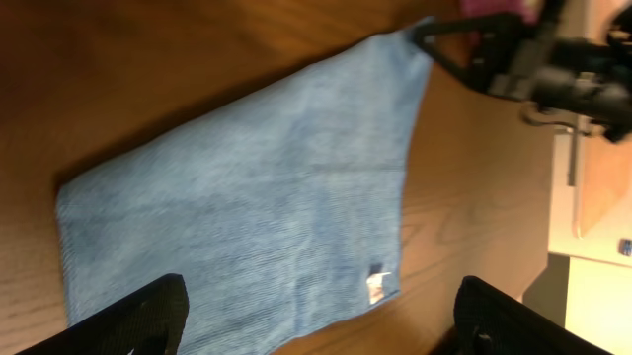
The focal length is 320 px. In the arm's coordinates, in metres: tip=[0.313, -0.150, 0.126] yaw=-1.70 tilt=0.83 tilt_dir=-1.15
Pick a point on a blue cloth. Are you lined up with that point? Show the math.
Blue cloth: at (249, 205)
Spot straight below the gripper: (164, 221)
Gap right in the image ≈ 0.059 m
Gap up in the image ≈ 0.005 m
Image right, in the arm's axes = (cos(yaw), sin(yaw)) = (cos(-1.70), sin(-1.70)) = (-0.129, -0.992)
Image up, in the arm's axes = (-sin(yaw), cos(yaw)) = (0.992, -0.129)
Move = gap right · image right + gap up · image up = 0.059 · (-0.129, -0.992) + 0.005 · (0.992, -0.129) = (-0.003, -0.059) m
Goal = tip + move = (0.313, -0.150) + (-0.003, -0.059) = (0.310, -0.209) m
Distance to move = √((-0.003)² + (-0.059)²) = 0.059 m
Lined up (within 0.02 m)? 0.059 ≥ 0.02, so no
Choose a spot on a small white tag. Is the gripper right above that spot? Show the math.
Small white tag: at (373, 281)
Spot straight below the gripper: (164, 221)
Gap right in the image ≈ 0.207 m
Gap up in the image ≈ -0.091 m
Image right, in the arm's axes = (cos(yaw), sin(yaw)) = (cos(-1.70), sin(-1.70)) = (-0.129, -0.992)
Image up, in the arm's axes = (-sin(yaw), cos(yaw)) = (0.992, -0.129)
Move = gap right · image right + gap up · image up = 0.207 · (-0.129, -0.992) + (-0.091) · (0.992, -0.129) = (-0.117, -0.194) m
Goal = tip + move = (0.313, -0.150) + (-0.117, -0.194) = (0.196, -0.344) m
Distance to move = √((-0.117)² + (-0.194)²) = 0.227 m
Lined up (within 0.02 m)? 0.227 ≥ 0.02, so no
